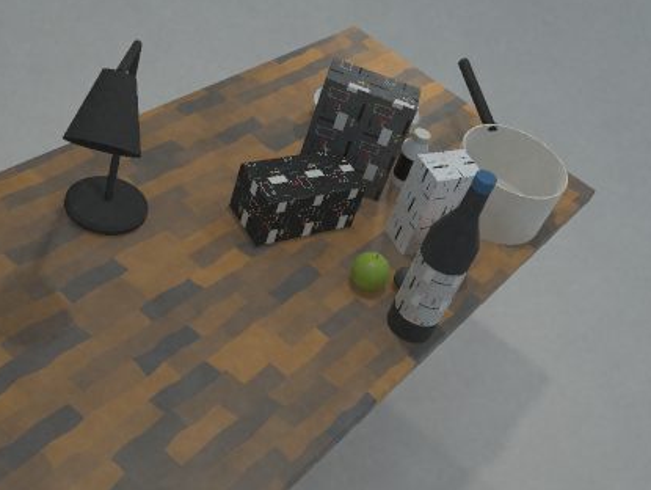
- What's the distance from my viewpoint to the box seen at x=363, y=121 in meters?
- 1.47 metres
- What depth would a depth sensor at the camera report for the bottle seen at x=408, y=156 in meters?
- 1.57 metres
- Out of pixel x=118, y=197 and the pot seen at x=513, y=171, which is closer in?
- Pixel x=118, y=197
